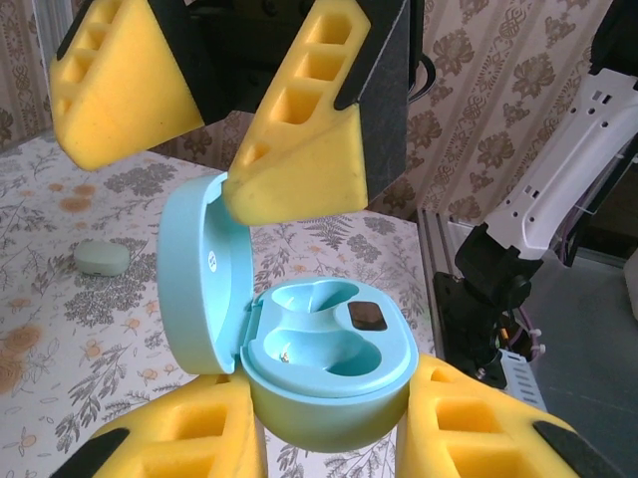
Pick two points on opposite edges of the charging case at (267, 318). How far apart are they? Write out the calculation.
Actual size ≈ 5.6 cm
Opposite edges: (159, 237), (398, 417)
Apparent size = √((398 − 159)² + (417 − 237)²) = 299 px
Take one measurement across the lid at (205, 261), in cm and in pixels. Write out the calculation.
Actual size ≈ 3.7 cm
Opposite edges: (205, 176), (205, 373)
Apparent size = 373 − 176 = 197 px
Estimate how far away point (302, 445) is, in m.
0.076
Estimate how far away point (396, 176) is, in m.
0.127
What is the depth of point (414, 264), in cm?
63.4
